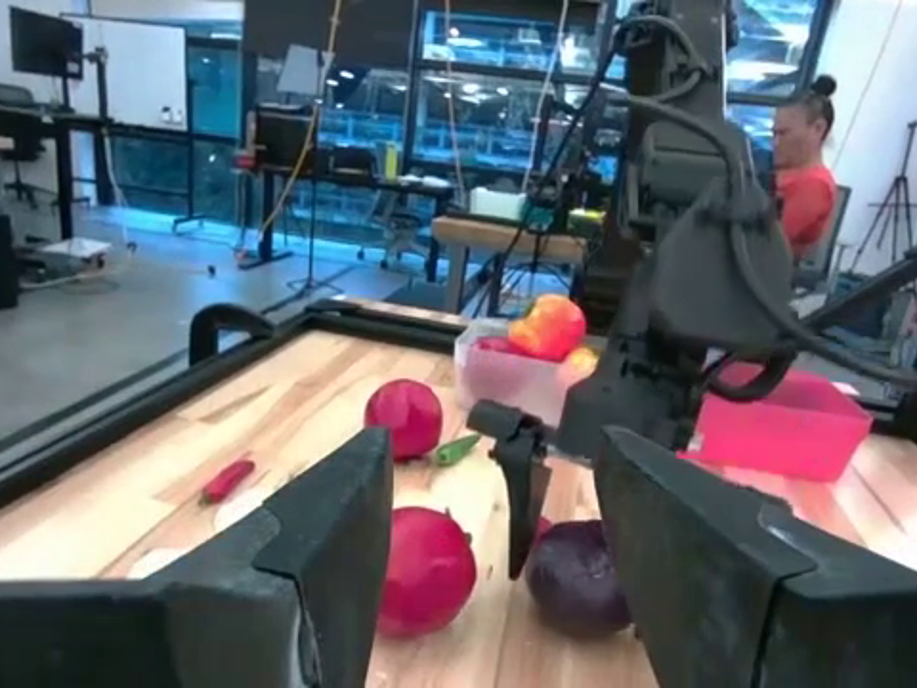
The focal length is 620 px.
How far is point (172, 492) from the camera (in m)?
0.434
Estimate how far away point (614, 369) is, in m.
0.326
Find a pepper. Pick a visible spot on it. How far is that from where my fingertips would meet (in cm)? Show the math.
Where the fingertips would meet: pixel (495, 459), depth ≈ 11.0 cm
Pepper: pixel (549, 333), depth ≈ 63.2 cm
Forward = object depth - fingertip depth = 63.2 - 11.0 = 52.2 cm
Right of the fingertips ≈ 10.3 cm
Down from the fingertips ≈ -3.7 cm
Total distance = √(forward² + right² + down²) = √(52.2² + 10.3² + (-3.7)²) = 53.3 cm
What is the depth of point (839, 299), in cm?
67.2
